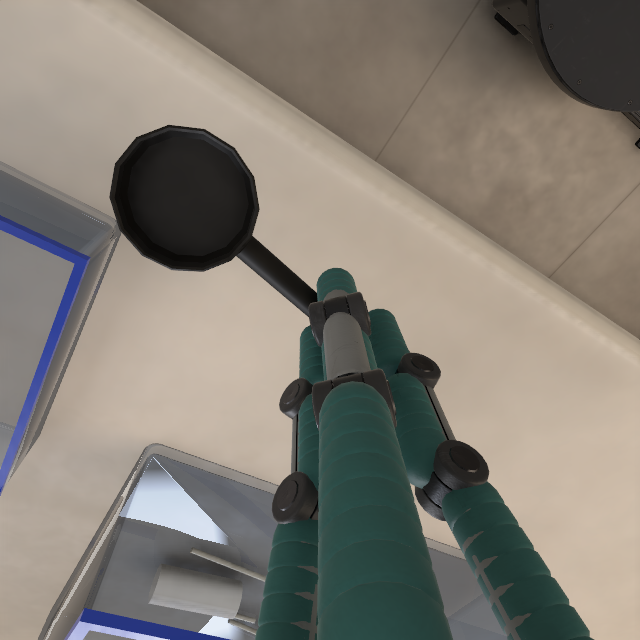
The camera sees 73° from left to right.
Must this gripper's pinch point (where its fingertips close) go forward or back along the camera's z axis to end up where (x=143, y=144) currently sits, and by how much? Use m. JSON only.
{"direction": "back", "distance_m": 0.036}

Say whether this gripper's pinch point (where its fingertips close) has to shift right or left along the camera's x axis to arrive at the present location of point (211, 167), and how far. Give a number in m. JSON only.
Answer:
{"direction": "left", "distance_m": 0.049}

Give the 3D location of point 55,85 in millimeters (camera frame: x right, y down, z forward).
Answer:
(-143, -127, 231)

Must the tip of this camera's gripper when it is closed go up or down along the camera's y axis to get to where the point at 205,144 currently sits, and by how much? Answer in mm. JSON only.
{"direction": "up", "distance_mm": 64}

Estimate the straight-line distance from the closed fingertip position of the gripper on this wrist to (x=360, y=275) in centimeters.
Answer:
13.0

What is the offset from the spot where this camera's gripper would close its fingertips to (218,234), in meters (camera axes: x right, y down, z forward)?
(-0.048, -0.036, -0.018)

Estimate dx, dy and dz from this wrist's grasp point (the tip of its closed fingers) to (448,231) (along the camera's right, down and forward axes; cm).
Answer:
(7.6, -6.4, 11.2)

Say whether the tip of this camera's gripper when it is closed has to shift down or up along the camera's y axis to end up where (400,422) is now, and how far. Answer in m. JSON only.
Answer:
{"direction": "down", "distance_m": 0.027}

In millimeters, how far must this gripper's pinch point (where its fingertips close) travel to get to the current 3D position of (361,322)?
43

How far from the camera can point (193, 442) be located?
0.375m

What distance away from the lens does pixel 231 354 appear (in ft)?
1.078

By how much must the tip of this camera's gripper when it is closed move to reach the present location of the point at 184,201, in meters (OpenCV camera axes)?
(-0.059, -0.046, -0.025)

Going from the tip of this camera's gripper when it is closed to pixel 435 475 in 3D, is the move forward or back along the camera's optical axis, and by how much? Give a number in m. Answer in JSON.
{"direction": "back", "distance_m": 0.060}

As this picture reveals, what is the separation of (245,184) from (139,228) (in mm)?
41

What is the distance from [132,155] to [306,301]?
79 mm

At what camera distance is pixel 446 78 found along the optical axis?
92.8 centimetres

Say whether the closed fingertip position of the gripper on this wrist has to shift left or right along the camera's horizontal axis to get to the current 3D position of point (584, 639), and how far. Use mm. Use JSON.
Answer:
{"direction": "right", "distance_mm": 41}

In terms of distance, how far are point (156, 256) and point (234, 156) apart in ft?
0.144

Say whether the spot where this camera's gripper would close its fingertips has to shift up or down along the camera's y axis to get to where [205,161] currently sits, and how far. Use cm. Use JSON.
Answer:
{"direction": "up", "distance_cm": 5.9}

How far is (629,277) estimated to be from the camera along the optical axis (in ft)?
3.966
